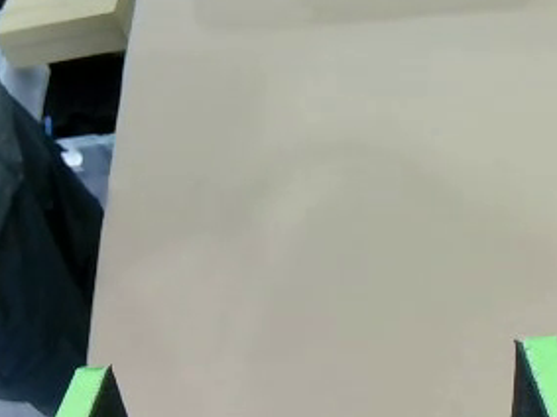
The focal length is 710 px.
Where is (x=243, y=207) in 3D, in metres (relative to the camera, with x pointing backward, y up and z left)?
(-0.577, 0.001, 0.029)

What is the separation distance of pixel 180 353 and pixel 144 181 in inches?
6.05

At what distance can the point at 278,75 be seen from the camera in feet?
2.053

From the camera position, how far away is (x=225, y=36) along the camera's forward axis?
0.654m

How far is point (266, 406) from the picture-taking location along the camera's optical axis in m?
0.507

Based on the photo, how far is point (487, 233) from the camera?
0.532 m

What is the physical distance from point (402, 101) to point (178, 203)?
0.677ft

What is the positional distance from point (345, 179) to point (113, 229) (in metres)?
0.197

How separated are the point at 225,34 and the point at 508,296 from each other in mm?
350

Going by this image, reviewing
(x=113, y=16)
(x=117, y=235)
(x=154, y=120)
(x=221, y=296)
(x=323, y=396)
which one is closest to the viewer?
(x=323, y=396)

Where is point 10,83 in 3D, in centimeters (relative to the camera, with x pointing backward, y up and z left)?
(-175.5, 31.8, 69.8)

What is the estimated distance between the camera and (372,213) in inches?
21.86

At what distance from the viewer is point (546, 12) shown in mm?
606

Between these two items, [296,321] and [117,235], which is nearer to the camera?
[296,321]

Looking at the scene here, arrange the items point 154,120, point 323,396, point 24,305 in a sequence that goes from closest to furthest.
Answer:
point 323,396 < point 154,120 < point 24,305

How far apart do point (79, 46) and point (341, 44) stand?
1212 millimetres

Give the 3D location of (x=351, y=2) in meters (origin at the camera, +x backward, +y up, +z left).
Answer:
(-0.646, 0.191, -0.067)

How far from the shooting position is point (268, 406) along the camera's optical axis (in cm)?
50.7

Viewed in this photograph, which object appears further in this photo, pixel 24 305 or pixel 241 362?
pixel 24 305

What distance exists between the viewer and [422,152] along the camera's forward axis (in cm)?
57.0

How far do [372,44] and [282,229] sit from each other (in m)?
0.191

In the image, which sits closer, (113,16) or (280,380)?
(280,380)

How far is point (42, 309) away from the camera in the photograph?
2.668ft
